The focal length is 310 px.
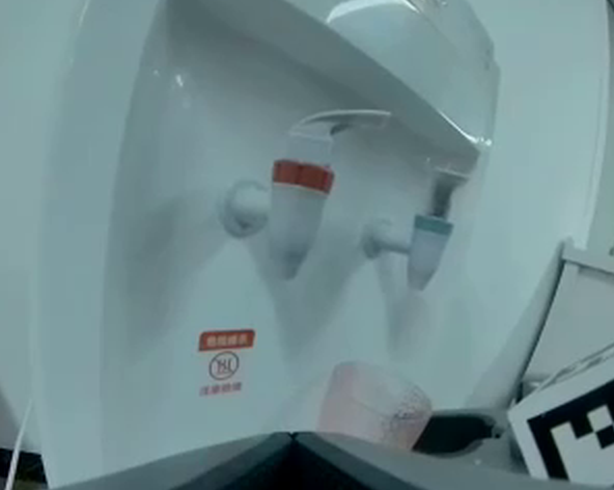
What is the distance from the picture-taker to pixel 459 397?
84.9cm

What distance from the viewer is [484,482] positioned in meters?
0.063

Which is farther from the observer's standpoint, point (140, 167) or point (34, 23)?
point (34, 23)

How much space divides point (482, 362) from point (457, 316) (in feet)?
0.790

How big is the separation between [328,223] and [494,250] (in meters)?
0.782

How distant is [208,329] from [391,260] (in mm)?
159

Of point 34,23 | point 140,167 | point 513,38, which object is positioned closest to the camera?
point 140,167

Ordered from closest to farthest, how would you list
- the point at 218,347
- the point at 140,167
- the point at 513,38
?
the point at 140,167, the point at 218,347, the point at 513,38

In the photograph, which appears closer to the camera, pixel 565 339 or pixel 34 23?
pixel 34 23

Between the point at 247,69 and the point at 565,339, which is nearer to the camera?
the point at 247,69

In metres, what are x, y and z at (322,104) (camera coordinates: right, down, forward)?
(0.010, -0.083, 0.178)

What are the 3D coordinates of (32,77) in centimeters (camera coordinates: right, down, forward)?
(-37.2, -24.3, 31.5)

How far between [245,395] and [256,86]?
7.27 inches

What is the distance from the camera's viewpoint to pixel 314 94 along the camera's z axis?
17.3cm

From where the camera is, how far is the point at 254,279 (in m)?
0.175

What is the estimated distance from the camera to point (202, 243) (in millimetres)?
151

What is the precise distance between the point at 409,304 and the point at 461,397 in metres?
0.797

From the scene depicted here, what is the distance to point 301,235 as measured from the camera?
0.130 metres

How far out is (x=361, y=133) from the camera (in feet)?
0.678

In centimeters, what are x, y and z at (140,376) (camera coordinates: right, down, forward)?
(-8.6, 6.8, 13.8)

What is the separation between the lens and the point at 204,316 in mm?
158

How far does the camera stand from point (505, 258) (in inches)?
32.55

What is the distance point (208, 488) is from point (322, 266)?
15.7 centimetres
